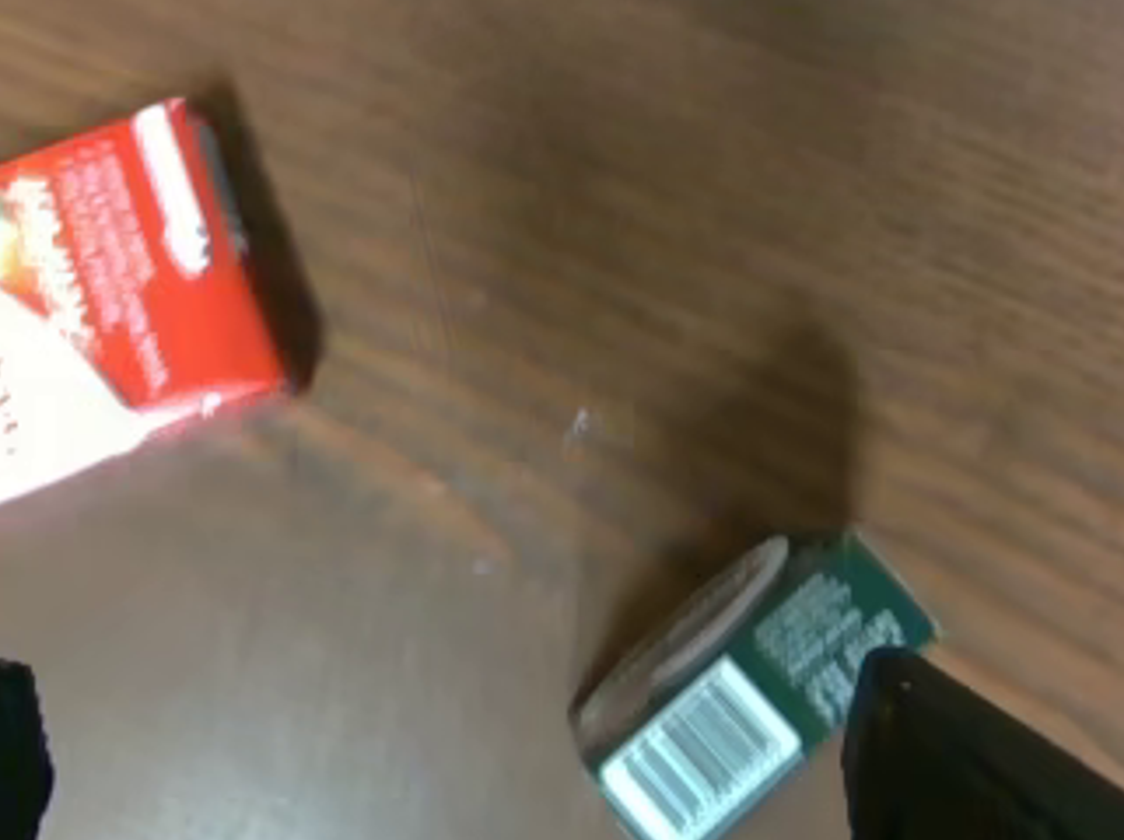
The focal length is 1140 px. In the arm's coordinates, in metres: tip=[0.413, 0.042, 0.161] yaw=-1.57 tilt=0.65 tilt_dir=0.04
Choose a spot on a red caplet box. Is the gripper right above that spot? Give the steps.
Red caplet box: pixel (47, 292)
Going straight down, the gripper lands at: (435, 601)
Gap right in the image ≈ -0.086 m
Gap up in the image ≈ 0.066 m
Image right, in the arm's axes = (cos(yaw), sin(yaw)) = (cos(-1.57), sin(-1.57)) = (0.001, -1.000)
Image up, in the arm's axes = (-sin(yaw), cos(yaw)) = (1.000, 0.001)
Move = gap right · image right + gap up · image up = -0.086 · (0.001, -1.000) + 0.066 · (1.000, 0.001) = (0.066, 0.086) m
New position = tip + move = (0.413, 0.042) + (0.066, 0.086) = (0.479, 0.128) m
Length of the move = √(0.066² + 0.086²) = 0.108 m
Lined up (within 0.02 m)? 0.108 ≥ 0.02, so no
